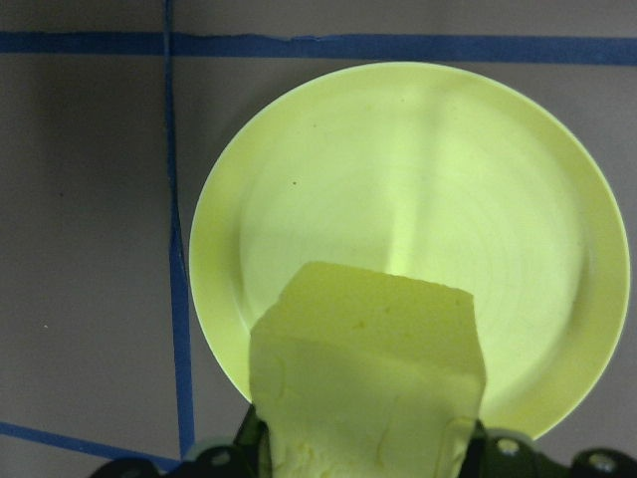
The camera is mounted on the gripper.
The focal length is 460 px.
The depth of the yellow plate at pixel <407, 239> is 23.1 cm.
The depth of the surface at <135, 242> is 27.0 cm.
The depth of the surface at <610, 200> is 20.1 cm.
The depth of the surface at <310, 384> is 13.0 cm.
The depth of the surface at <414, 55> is 21.3 cm.
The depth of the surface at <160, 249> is 26.7 cm.
